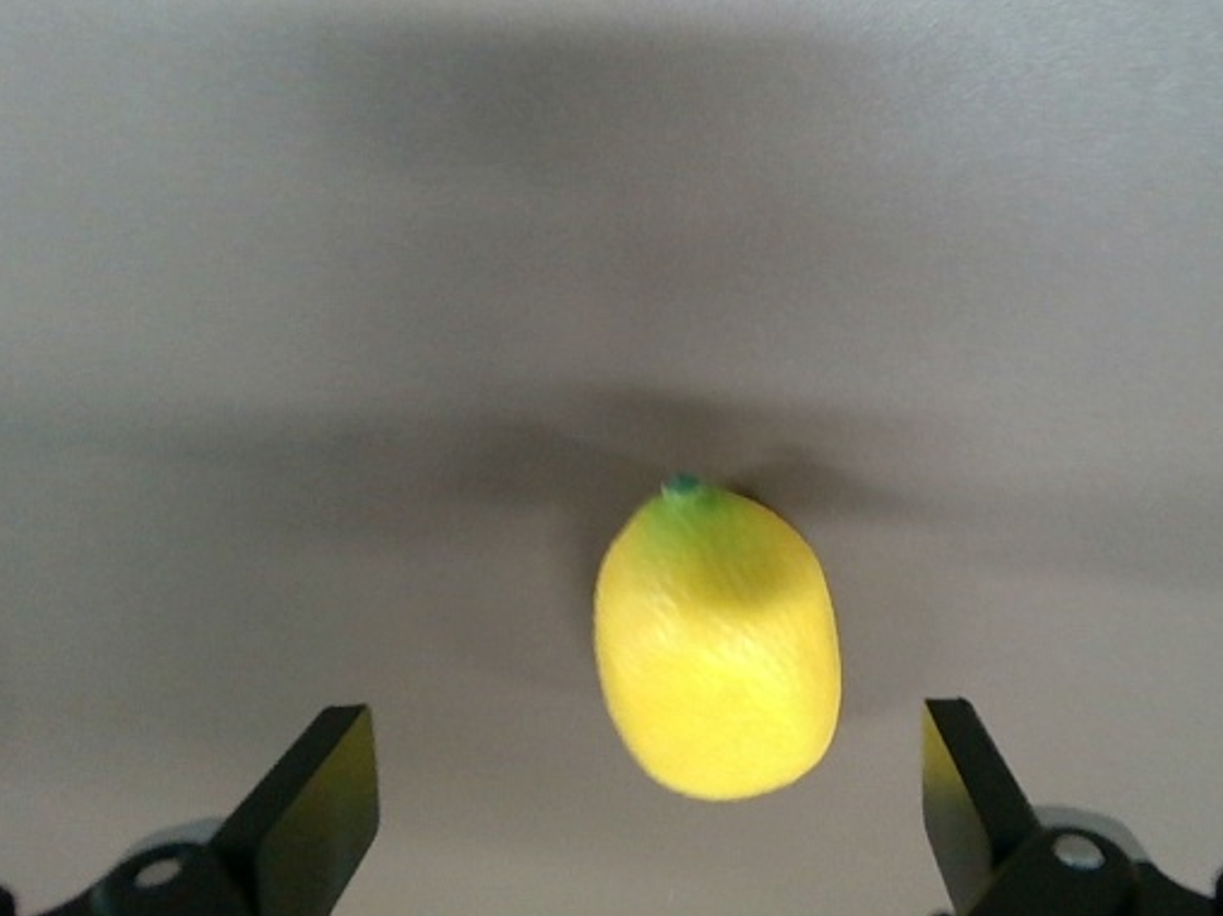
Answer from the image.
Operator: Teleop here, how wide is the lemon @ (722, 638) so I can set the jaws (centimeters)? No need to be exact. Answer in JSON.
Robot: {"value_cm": 6}
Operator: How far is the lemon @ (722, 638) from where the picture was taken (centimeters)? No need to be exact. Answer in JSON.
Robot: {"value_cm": 21}
